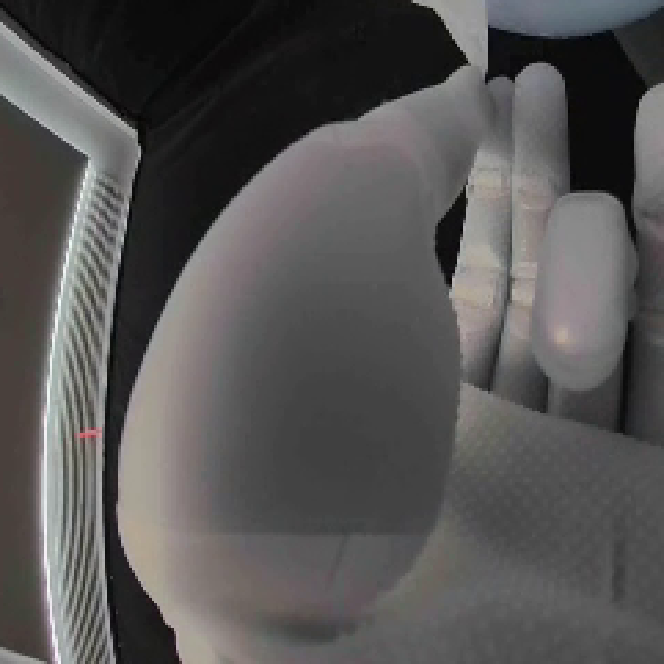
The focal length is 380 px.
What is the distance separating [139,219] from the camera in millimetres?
1388

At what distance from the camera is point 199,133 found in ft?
3.93

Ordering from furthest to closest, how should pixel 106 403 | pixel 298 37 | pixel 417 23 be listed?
pixel 106 403, pixel 298 37, pixel 417 23

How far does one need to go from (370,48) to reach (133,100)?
1173 mm

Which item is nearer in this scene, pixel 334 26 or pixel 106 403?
pixel 334 26

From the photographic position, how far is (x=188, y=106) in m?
1.28

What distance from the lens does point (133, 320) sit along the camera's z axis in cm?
128.7

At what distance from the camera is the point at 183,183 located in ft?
3.98

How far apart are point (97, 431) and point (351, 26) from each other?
1386 millimetres

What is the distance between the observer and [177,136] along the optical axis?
1.30 m

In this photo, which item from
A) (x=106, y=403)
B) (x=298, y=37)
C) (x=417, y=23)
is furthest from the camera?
(x=106, y=403)

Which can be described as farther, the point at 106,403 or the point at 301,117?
the point at 106,403

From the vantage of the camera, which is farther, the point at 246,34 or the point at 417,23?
the point at 246,34

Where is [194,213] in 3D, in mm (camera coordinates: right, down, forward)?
(-446, -280, 1141)

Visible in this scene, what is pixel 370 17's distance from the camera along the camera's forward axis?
79.6 cm

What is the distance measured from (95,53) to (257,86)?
0.81m

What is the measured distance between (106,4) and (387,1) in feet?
3.49

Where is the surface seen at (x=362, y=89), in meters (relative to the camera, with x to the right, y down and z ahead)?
(0.059, -0.451, 0.792)

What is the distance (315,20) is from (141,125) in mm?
994

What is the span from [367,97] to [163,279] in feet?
2.69

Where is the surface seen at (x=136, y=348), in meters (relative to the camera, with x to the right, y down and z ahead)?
(-0.679, 0.074, 1.248)

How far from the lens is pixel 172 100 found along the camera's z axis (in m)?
1.35

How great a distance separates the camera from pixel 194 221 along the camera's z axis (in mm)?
1132
